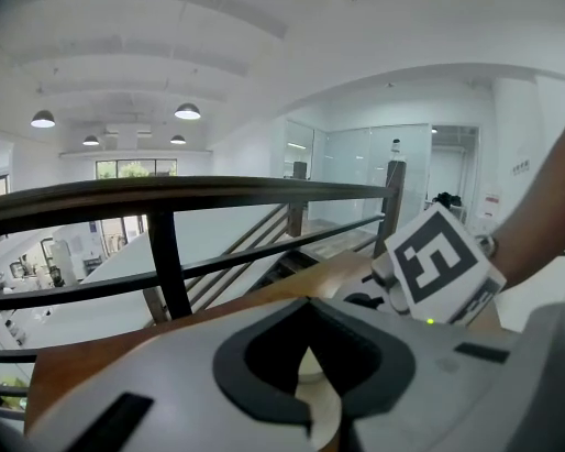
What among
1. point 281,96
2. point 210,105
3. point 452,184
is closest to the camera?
point 281,96

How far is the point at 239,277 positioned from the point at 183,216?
1056mm

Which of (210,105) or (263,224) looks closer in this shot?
(263,224)

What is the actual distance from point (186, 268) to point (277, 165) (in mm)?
3145

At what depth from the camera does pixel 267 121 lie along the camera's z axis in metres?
3.033

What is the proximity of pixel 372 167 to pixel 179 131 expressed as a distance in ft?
19.369

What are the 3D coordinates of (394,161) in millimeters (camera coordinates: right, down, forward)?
(1016, -597, 1254)

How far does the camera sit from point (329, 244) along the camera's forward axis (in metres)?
2.713

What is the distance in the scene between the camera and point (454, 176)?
2.845 m

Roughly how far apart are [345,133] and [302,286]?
410.0cm

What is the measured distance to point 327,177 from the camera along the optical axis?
4.045 m

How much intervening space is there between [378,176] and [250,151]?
2903 millimetres

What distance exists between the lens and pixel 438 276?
0.081m

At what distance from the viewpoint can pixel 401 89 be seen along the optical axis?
2.122m

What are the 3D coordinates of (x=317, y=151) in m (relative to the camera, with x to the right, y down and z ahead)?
(0.833, -1.859, 3.807)

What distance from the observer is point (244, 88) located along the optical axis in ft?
10.160

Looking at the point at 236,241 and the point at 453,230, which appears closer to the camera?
the point at 453,230

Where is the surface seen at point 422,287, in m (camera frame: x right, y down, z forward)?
(0.096, 0.045, 0.089)

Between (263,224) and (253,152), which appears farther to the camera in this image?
(253,152)

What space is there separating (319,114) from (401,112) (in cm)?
190.4

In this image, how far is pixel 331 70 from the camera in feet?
5.074

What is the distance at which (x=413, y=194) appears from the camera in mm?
2549

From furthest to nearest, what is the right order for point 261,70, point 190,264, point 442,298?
point 261,70
point 190,264
point 442,298
